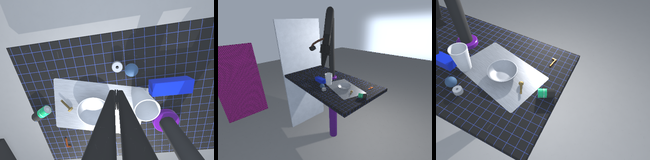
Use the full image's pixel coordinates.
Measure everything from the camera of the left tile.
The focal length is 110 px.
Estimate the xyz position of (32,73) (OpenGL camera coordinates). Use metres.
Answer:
(-0.243, 0.022, -0.365)

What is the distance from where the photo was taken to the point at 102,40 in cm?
32.4

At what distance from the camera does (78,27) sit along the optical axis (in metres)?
0.996

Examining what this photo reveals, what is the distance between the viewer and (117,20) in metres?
0.969

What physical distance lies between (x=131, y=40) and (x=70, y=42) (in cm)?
18.0

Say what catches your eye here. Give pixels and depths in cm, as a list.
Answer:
- ball (131,69): 31.3 cm
- cup (145,107): 34.1 cm
- block (170,86): 32.7 cm
- hex key (67,143): 46.2 cm
- gear (117,68): 33.5 cm
- battery (41,113): 38.0 cm

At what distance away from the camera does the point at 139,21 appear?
968mm

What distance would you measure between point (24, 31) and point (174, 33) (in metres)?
1.217

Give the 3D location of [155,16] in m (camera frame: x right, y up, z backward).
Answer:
(0.409, 0.540, -0.952)

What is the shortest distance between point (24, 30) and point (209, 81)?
133.9 cm

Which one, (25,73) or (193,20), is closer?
(193,20)

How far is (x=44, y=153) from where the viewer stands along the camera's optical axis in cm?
156.4

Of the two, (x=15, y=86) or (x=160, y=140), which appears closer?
(x=160, y=140)

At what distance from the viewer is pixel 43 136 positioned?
1.456 metres

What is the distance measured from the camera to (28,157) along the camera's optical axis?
160.0 cm

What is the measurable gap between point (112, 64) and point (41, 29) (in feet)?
3.239

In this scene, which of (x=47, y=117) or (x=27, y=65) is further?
(x=47, y=117)

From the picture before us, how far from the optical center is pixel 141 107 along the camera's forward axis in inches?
13.66
